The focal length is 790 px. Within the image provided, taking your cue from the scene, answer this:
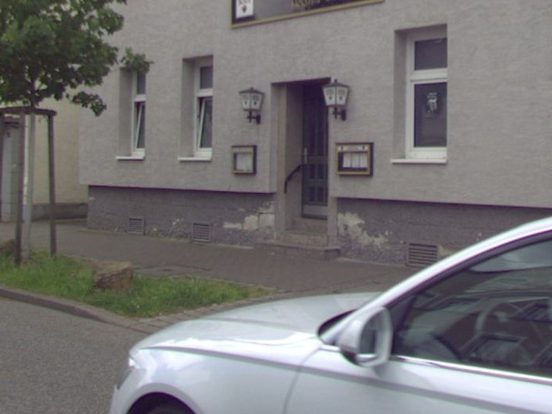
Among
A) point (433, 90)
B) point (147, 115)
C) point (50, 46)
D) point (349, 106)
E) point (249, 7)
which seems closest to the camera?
point (50, 46)

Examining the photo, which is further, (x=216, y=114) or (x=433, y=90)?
(x=216, y=114)

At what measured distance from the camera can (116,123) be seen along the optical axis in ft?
53.8

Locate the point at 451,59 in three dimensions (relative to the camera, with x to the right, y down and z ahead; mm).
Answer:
(2345, -1919, 10231)

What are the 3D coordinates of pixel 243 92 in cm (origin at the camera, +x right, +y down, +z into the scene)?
(-52, -184, 1295)

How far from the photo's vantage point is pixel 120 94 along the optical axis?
16.4 m

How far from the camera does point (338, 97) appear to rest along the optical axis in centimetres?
1143

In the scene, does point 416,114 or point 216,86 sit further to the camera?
point 216,86

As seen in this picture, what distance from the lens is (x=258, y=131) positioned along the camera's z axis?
13.2 meters

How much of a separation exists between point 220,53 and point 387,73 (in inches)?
153

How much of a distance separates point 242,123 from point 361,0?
3.23 m

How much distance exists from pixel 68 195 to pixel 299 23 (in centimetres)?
1116

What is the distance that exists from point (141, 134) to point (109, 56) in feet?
11.6

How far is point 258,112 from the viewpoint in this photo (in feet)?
43.1

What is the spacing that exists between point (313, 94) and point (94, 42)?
11.6 feet

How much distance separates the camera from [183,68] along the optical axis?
1475 centimetres

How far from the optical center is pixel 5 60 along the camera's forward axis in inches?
420

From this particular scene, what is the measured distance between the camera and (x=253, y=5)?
13.2 metres

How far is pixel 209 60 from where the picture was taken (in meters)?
14.6

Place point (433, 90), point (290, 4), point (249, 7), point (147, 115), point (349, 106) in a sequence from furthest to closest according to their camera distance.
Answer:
point (147, 115) > point (249, 7) > point (290, 4) > point (349, 106) > point (433, 90)

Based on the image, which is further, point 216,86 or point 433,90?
point 216,86

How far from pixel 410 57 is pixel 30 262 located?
606cm

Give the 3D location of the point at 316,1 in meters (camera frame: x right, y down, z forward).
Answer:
(0.64, -3.10, 12.06)
